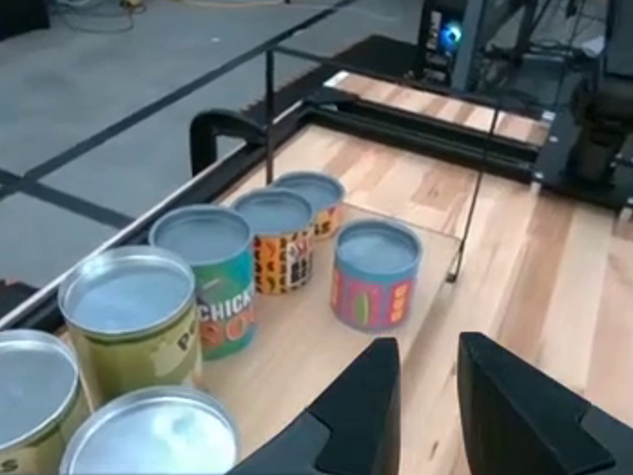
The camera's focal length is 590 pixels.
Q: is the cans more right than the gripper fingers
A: no
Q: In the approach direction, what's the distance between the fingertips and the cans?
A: 0.238 m forward.
